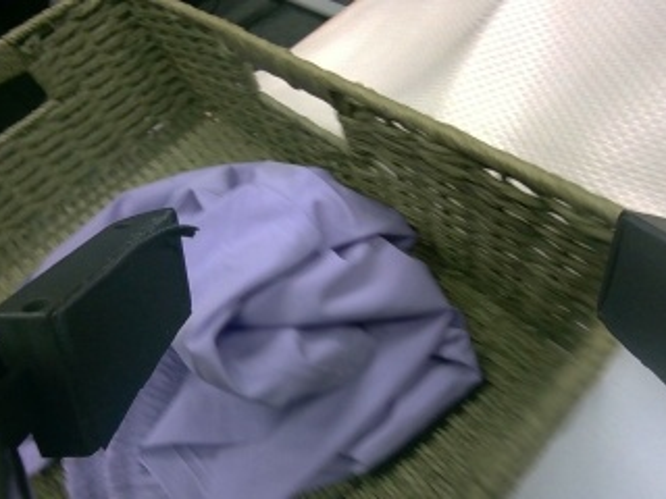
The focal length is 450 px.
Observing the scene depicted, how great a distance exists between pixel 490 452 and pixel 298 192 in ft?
0.49

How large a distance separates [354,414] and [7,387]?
162mm

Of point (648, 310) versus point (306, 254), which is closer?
point (648, 310)

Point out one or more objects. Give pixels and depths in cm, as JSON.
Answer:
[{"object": "purple shirt", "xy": [309, 312], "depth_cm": 18.8}]

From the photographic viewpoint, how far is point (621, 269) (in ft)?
0.25

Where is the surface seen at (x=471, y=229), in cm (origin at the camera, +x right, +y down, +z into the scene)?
(6.6, -0.9, 21.1)

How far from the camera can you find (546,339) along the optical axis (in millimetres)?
228

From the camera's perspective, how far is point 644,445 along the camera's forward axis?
0.19 meters

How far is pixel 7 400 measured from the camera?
0.07m

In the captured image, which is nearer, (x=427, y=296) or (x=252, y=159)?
(x=427, y=296)

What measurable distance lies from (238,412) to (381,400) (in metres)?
0.07

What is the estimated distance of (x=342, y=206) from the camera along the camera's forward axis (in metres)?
0.21

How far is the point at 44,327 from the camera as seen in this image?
65 millimetres

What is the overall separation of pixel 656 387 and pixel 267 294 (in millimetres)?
186

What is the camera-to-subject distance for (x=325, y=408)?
208mm

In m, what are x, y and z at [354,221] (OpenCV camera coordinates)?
(0.010, -0.013, 0.209)

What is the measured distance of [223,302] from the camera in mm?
176

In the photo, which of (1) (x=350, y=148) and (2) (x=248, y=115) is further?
(2) (x=248, y=115)
